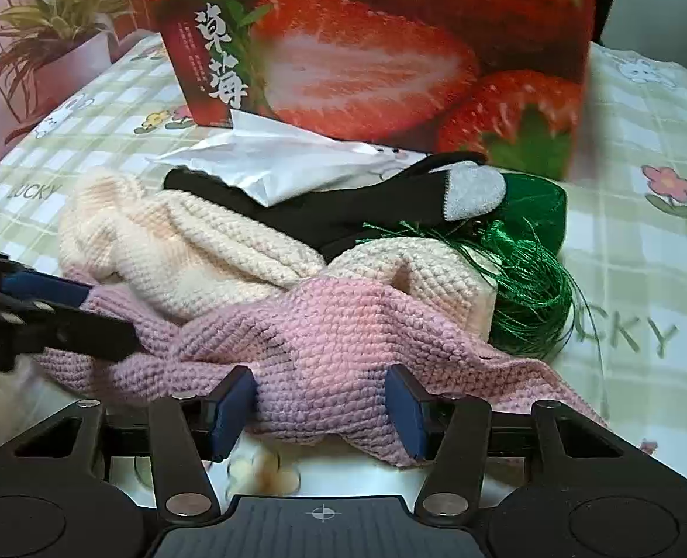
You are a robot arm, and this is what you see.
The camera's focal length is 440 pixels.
Q1. What's the distance from my viewpoint to the black glove at [338, 215] (metres)?
A1. 0.196 m

Q2. Does the surface at [117, 148] appear closer to the camera than the surface at [647, 400] in this picture?
A2. no

Q3. In the actual world, the black glove at [338, 215] is how far from the surface at [647, 400] (metres)?
A3. 0.164 m

Q4. Quick one: depth of the surface at [365, 179] (metres)?
A4. 0.260 m

Q5. What is the depth value of the surface at [619, 145] (metres)?
A5. 0.267 m

Q6. please estimate depth for the surface at [367, 86]
Use metres.
A6. 0.263 m

